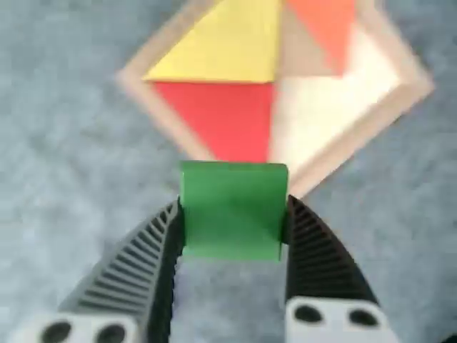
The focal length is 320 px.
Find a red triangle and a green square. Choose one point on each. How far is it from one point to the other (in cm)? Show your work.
Red triangle: at (229, 114), depth ≈ 17.5 cm
Green square: at (232, 201), depth ≈ 11.7 cm
Gap in the image plane ≈ 4.2 cm
Depth gap = 17.5 - 11.7 = 5.8 cm
Total distance = √(gap in the image plane² + depth gap²) = √(4.2² + 5.8²) = 7.2 cm
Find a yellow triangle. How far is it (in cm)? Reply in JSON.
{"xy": [230, 46], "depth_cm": 16.5}
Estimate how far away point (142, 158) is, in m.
0.193
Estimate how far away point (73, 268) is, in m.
0.216
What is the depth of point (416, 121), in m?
0.184
